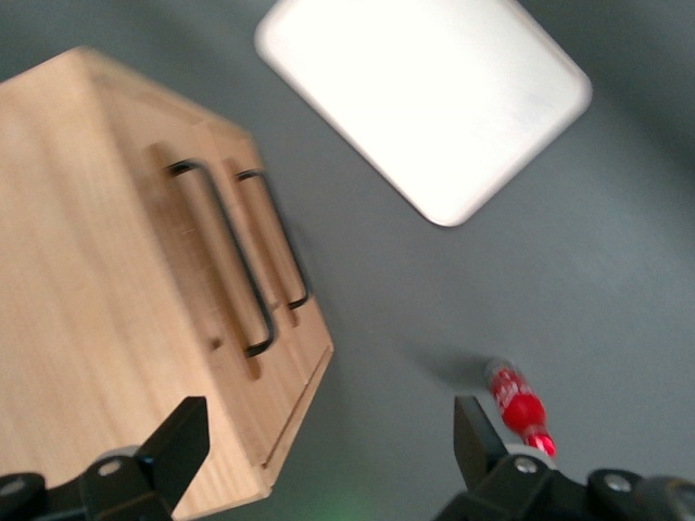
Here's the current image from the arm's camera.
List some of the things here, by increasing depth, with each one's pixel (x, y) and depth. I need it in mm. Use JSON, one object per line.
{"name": "wooden cabinet", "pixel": [147, 262], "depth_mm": 289}
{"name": "red bottle", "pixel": [520, 408], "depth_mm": 489}
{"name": "white rectangular tray", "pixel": [449, 100], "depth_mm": 565}

